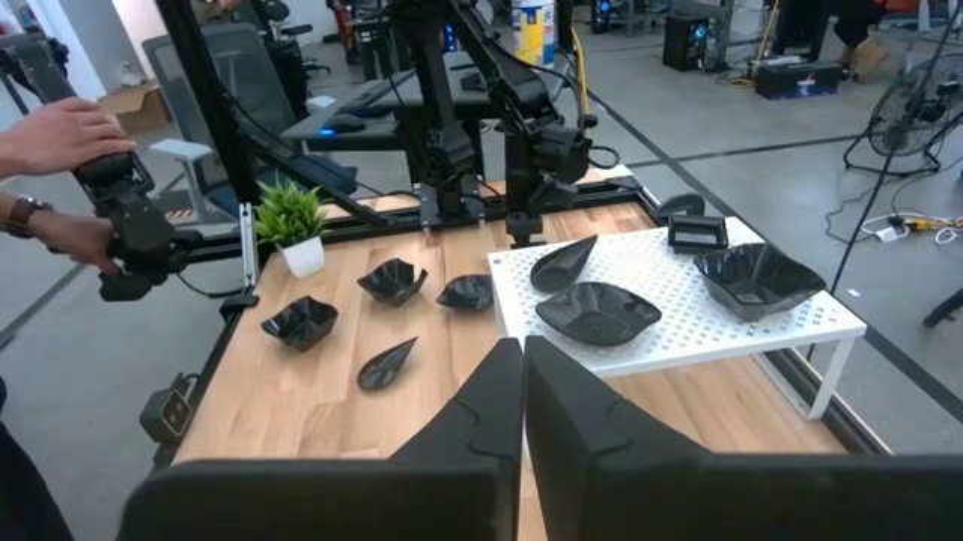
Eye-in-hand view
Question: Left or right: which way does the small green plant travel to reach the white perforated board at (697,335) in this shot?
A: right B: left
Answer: A

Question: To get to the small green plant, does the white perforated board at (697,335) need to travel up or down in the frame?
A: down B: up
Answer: B

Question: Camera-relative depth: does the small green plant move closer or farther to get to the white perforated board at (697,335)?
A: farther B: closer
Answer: B

